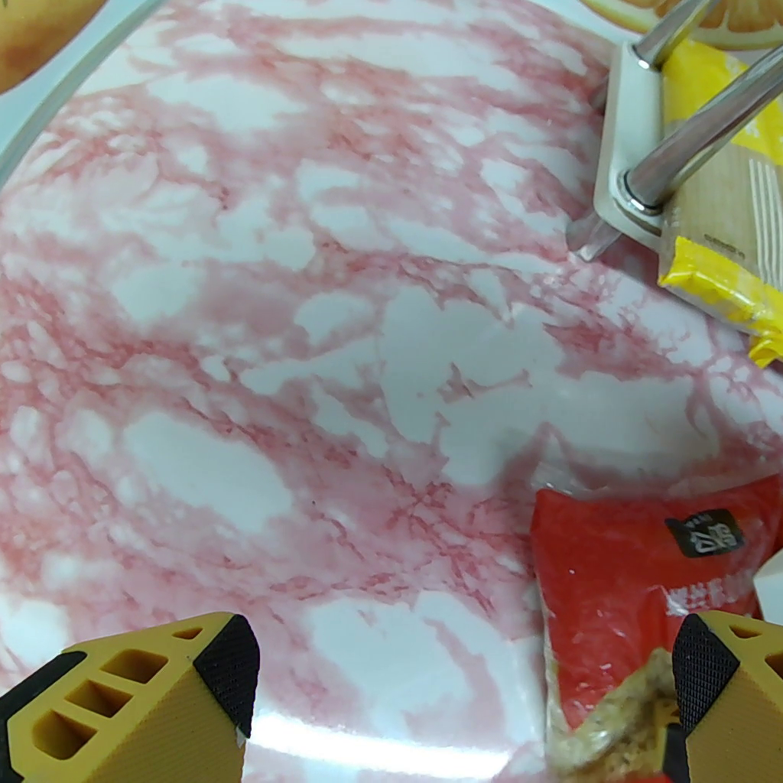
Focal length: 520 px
<question>To approach the yellow spaghetti pack at (726, 235) from its side facing away from the gripper, should you come in from the right or left, in the camera's view?
1. left
2. right</question>
<answer>2</answer>
<question>Of the two sideways gaps around the red bag at (621, 569), is the gap to the left border the larger one?
1. no
2. yes</question>
<answer>2</answer>
<question>Sweeping right in the camera image, does the gripper travel toward or away from the yellow spaghetti pack at (726, 235)?
1. away from
2. toward</question>
<answer>2</answer>
